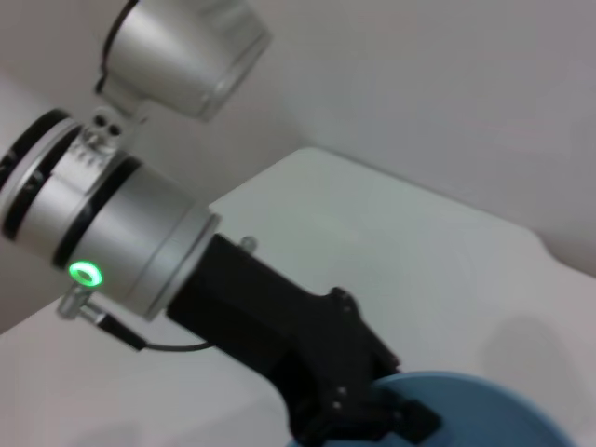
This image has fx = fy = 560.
> Please compute the straight-line distance between the point at x=491, y=133 and the point at x=349, y=63.
(A) 16.6 cm
(B) 4.1 cm
(C) 8.3 cm
(D) 2.0 cm
(A) 16.6 cm
> Which has more distance from the camera: the point at x=349, y=63 or the point at x=579, y=328?
(A) the point at x=579, y=328
(B) the point at x=349, y=63
(B) the point at x=349, y=63
> Distance of the point at x=567, y=228 relative to the point at x=409, y=331?
(A) 15.9 cm
(B) 33.8 cm
(A) 15.9 cm
